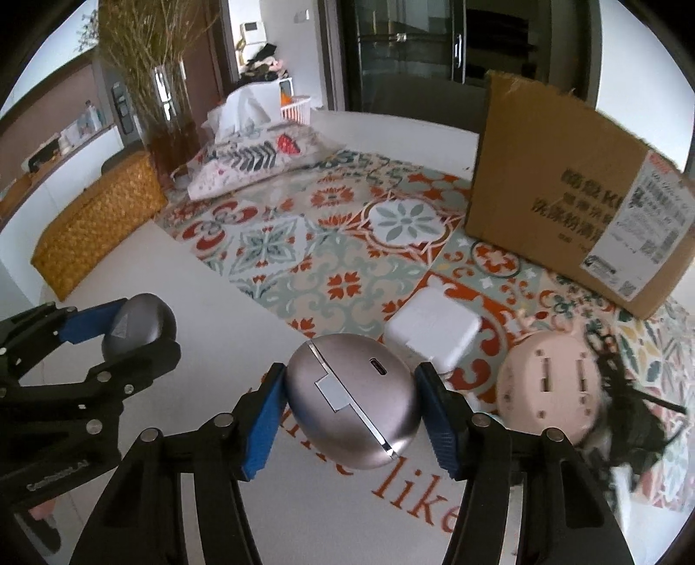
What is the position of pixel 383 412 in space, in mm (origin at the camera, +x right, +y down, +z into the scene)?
(12, 41, 91)

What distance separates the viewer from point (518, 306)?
178mm

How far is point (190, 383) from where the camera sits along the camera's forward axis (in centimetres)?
15.5

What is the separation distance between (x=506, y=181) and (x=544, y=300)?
10.0 centimetres

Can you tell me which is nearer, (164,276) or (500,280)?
(500,280)

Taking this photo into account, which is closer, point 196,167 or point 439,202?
point 439,202

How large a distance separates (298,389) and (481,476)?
2.95 inches

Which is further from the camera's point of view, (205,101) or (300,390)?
(205,101)

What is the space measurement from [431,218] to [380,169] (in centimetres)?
13.3

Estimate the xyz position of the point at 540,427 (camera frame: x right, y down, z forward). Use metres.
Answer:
(0.092, 0.062, 0.095)

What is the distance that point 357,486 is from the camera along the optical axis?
0.374ft

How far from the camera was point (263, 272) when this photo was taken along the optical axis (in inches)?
8.55

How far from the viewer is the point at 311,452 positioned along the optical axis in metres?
0.13

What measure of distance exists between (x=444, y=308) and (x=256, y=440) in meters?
0.12

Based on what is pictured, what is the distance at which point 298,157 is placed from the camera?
0.33m

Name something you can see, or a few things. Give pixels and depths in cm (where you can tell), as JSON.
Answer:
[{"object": "round pink plug adapter", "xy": [547, 382], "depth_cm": 10.5}, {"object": "corrugated cardboard box", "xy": [577, 204]}, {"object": "pebble-shaped silver case", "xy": [352, 400], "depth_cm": 9.4}]

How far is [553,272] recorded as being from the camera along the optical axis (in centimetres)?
19.6

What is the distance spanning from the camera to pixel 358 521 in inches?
3.98
